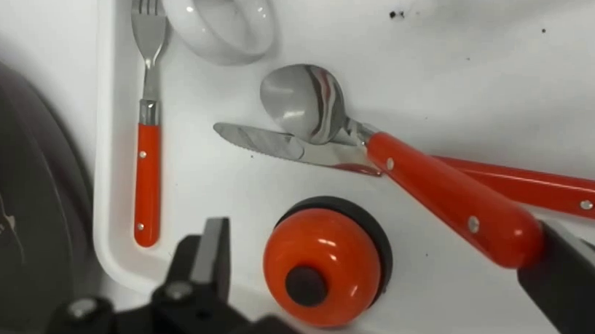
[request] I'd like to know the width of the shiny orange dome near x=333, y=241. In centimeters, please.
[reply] 6.3 cm
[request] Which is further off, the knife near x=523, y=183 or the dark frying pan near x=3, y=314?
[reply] the dark frying pan
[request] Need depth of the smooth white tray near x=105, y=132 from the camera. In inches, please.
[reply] 13.8 in
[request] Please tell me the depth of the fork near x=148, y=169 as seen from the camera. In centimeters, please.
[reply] 35.5 cm
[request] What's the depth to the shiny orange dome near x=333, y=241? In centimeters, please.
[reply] 27.1 cm
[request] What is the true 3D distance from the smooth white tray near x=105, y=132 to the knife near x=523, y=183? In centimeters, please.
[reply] 24.9 cm
